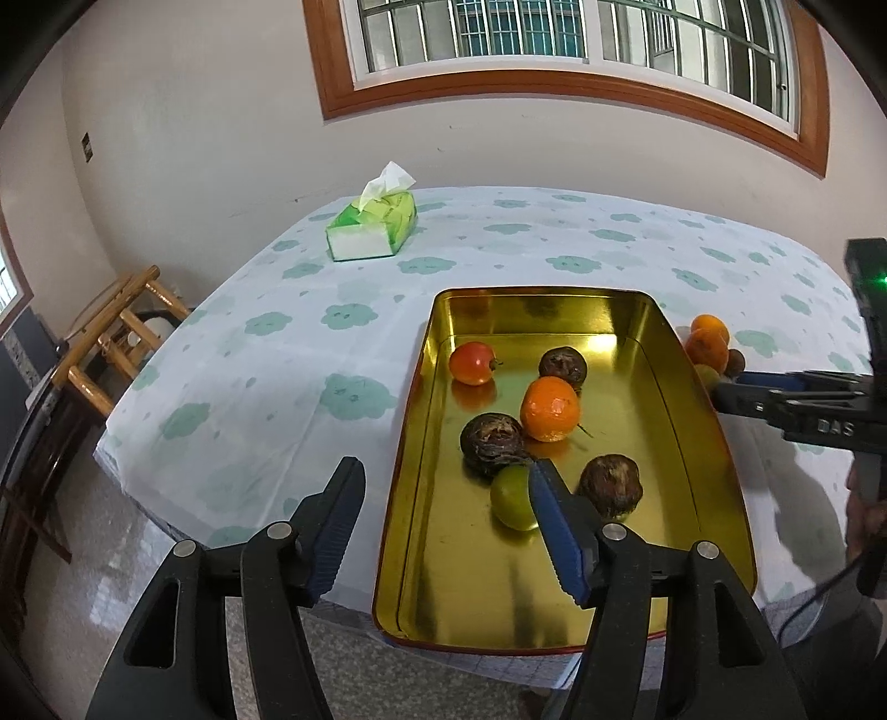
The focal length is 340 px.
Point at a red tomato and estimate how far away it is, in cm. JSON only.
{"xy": [472, 363], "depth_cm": 23.5}
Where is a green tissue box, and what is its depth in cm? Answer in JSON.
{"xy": [374, 231], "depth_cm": 40.3}
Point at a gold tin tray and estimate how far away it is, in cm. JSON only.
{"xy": [463, 583], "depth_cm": 15.4}
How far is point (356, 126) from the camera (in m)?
0.744
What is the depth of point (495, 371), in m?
0.257
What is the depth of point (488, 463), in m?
0.185
